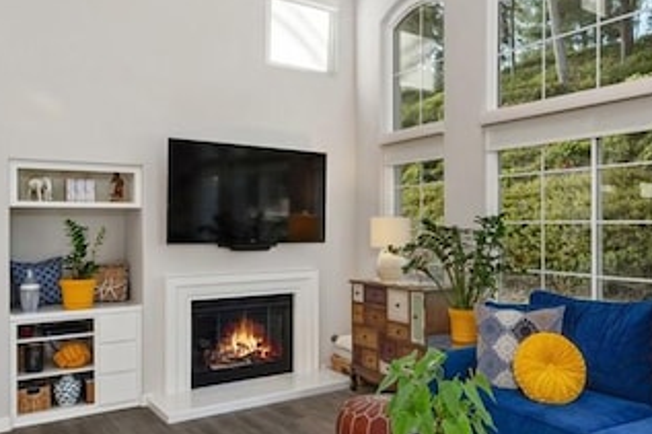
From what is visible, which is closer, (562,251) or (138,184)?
(562,251)

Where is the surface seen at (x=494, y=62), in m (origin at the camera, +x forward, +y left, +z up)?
(4.55, -1.32, 1.19)

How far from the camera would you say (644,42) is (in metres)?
3.50

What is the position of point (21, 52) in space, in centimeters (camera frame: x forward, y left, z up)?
(462, 213, 117)

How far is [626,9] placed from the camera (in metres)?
3.63

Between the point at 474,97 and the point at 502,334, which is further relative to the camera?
the point at 474,97

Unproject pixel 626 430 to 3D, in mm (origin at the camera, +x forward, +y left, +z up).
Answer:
(2425, -1293, -920)

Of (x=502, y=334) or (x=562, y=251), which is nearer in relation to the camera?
(x=502, y=334)

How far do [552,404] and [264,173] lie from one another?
3.25 metres

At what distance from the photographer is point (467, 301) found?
13.9ft

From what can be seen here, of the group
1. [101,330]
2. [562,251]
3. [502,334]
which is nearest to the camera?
[502,334]

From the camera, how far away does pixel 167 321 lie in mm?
5023

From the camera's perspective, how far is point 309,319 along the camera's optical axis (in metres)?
5.63

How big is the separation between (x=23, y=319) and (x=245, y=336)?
1.74 metres

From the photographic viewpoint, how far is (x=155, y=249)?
16.4 ft

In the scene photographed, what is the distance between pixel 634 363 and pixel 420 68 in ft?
11.0

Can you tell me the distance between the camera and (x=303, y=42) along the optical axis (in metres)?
5.91

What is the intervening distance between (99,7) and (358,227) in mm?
2885

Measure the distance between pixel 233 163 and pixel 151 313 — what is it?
54.4 inches

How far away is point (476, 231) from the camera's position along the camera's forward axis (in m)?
4.56

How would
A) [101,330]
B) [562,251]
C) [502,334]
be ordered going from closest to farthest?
1. [502,334]
2. [562,251]
3. [101,330]

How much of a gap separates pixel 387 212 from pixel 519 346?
275 cm

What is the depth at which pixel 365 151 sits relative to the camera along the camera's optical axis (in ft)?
19.4
